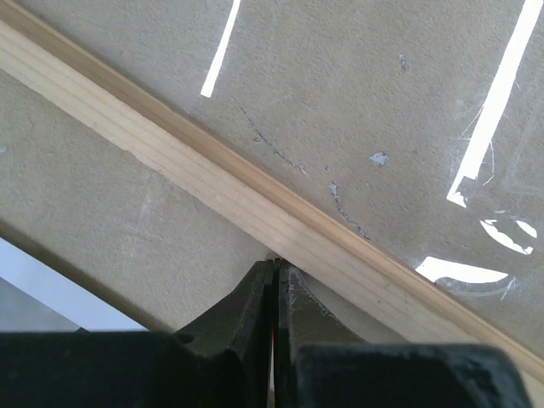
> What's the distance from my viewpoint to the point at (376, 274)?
14.2 centimeters
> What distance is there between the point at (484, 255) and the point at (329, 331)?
9.7 centimeters
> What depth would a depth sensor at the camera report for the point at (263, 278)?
11.9 centimeters
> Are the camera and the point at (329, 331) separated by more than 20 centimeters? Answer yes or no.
no
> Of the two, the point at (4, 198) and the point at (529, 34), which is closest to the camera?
the point at (529, 34)
